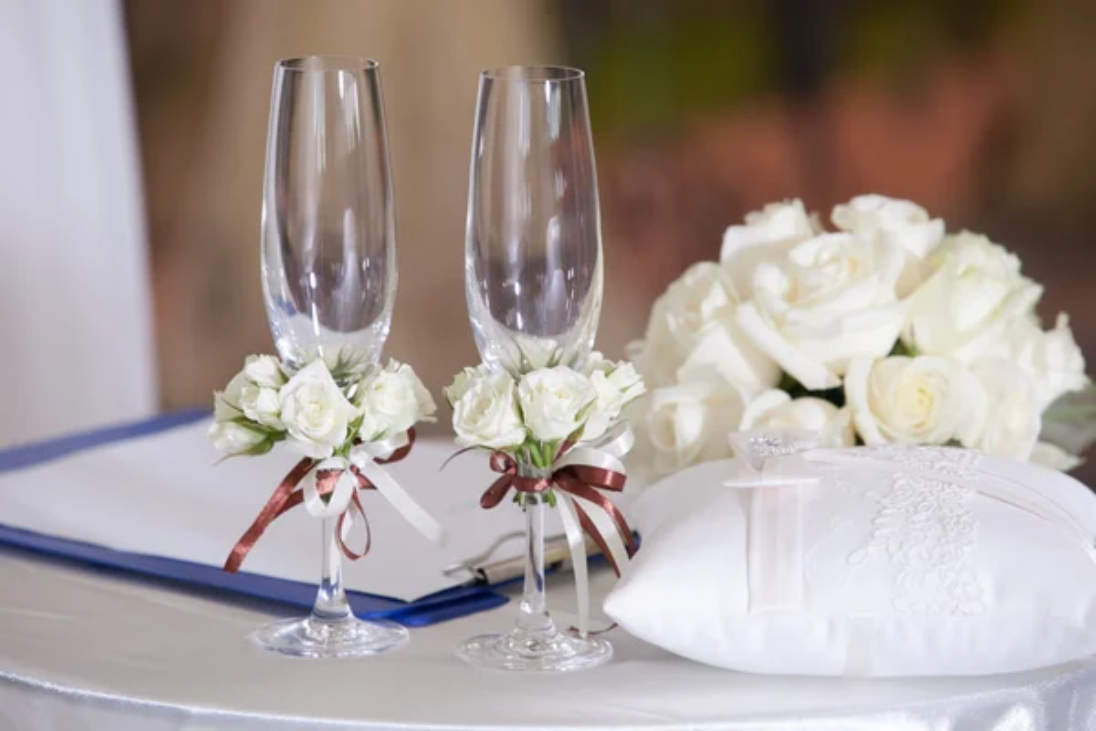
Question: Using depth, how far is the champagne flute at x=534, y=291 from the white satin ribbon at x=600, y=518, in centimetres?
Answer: 11.0 centimetres

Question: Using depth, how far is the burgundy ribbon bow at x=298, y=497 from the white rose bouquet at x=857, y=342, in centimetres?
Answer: 27.8 centimetres

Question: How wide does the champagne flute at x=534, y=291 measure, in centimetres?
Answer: 5.1 centimetres

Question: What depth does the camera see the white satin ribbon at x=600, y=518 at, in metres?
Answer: 1.058 metres

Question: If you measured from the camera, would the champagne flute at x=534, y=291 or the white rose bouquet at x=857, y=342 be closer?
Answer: the champagne flute

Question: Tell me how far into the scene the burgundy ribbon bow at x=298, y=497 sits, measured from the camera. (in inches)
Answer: 41.9 inches

